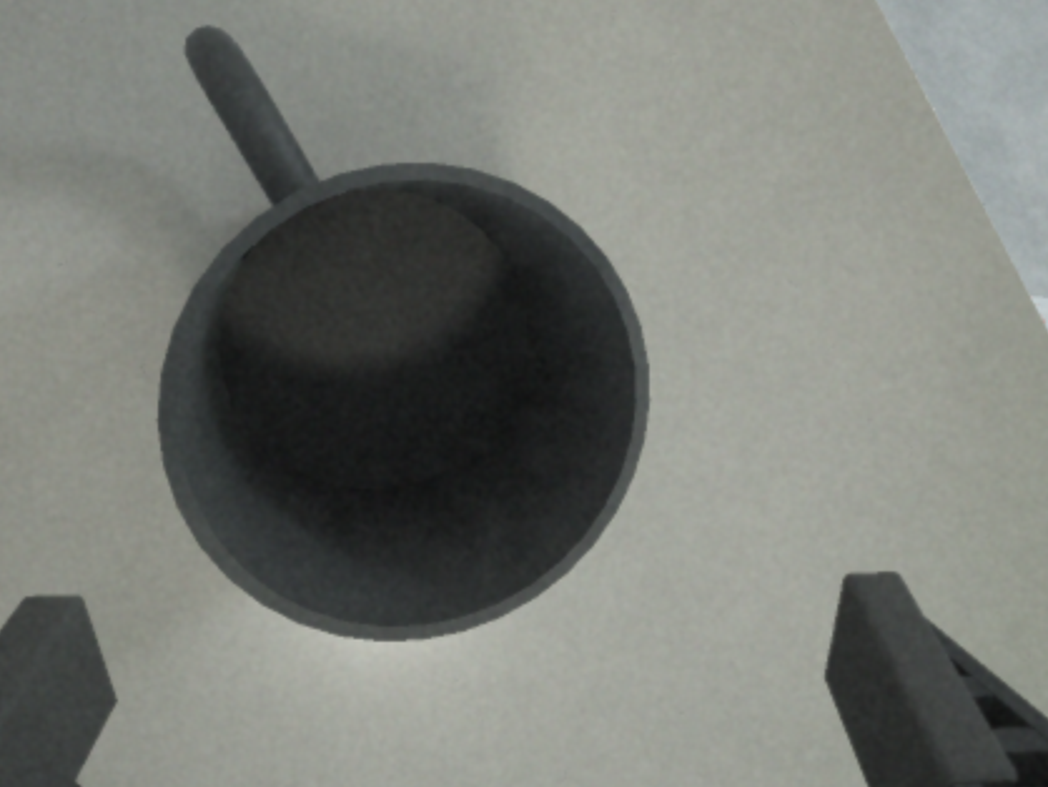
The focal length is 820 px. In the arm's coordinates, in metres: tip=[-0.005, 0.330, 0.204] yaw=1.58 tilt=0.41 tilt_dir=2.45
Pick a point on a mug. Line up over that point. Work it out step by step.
Mug: pixel (394, 387)
Where the gripper would land: (369, 387)
Error right in the picture ≈ 0.007 m
Error up in the picture ≈ -0.001 m
Picture right, in the arm's axes = (cos(yaw), sin(yaw)) = (cos(1.58), sin(1.58)) = (-0.009, 1.000)
Picture up, in the arm's axes = (-sin(yaw), cos(yaw)) = (-1.000, -0.009)
Move = error right × picture right + error up × picture up = 0.007 × (-0.009, 1.000) + (-0.001) × (-1.000, -0.009) = (0.001, 0.007) m
Goal = tip + move = (-0.005, 0.330) + (0.001, 0.007) = (-0.004, 0.337) m
Distance to move = √(0.001² + 0.007²) = 0.007 m
Lined up already (within 0.02 m)? 0.007 < 0.02, so yes
